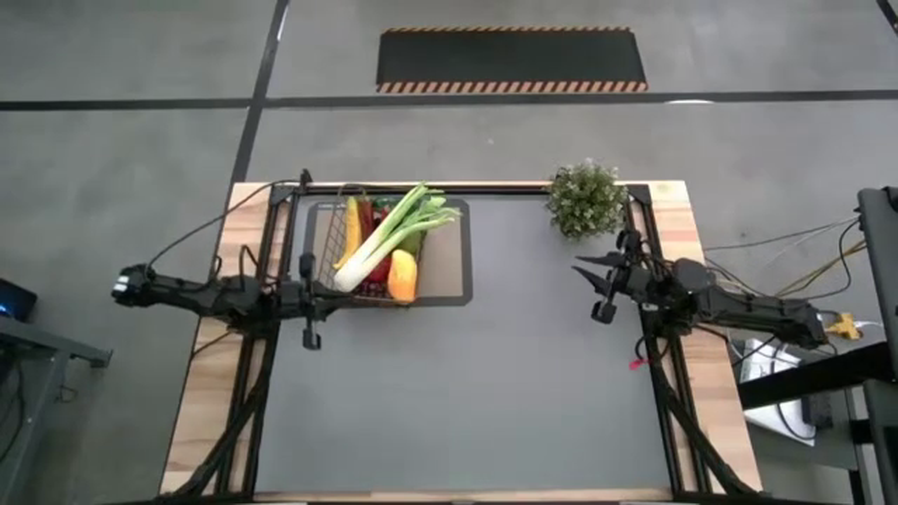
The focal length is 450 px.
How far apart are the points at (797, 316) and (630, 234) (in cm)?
33.4
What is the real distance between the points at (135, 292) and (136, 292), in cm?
0.3
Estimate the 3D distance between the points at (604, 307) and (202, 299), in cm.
77.0
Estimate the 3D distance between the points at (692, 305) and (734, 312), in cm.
10.6
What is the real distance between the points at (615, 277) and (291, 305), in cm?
61.2
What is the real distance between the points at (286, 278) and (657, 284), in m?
0.70
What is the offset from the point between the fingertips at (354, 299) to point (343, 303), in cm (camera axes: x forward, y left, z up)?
-1.3, 1.9, -0.7
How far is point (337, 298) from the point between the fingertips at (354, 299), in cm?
3.3
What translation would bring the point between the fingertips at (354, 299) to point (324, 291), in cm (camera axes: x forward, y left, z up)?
-1.6, 5.5, 1.8
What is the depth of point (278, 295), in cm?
85.8
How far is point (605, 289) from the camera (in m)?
0.87
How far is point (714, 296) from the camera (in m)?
0.85
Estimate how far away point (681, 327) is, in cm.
91.4
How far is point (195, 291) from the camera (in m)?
0.86
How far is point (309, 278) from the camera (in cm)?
88.4
